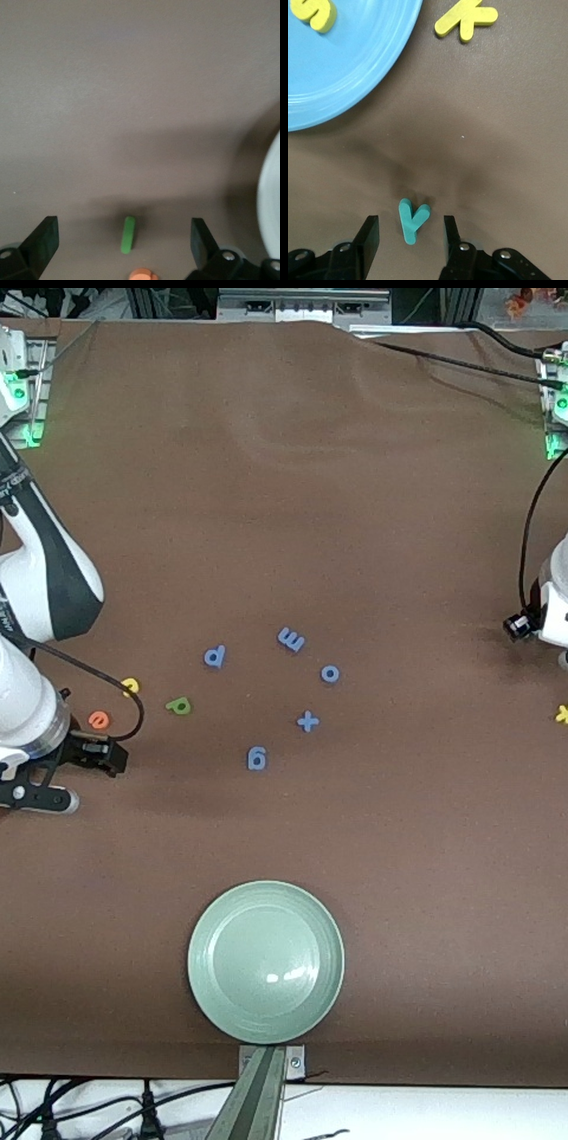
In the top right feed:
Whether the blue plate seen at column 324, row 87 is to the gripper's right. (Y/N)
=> N
